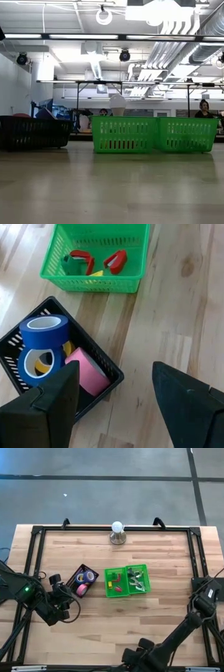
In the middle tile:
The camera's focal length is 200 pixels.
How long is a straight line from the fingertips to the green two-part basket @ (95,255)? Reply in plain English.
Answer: The separation between the fingertips and the green two-part basket @ (95,255) measures 30.3cm.
